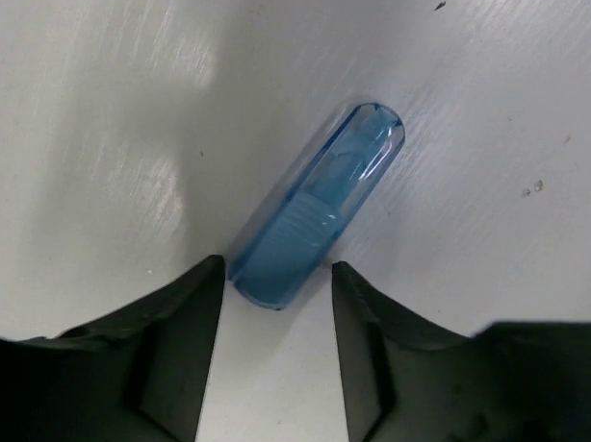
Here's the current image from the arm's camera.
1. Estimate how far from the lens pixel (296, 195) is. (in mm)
Roughly 136 mm
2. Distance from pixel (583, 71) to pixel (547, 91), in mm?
Roughly 13 mm
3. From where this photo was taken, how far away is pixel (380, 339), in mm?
Roughly 72 mm
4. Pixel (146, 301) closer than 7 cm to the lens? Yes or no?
No
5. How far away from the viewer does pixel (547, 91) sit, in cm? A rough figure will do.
Roughly 13 cm
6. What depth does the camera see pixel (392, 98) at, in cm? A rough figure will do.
Roughly 13 cm
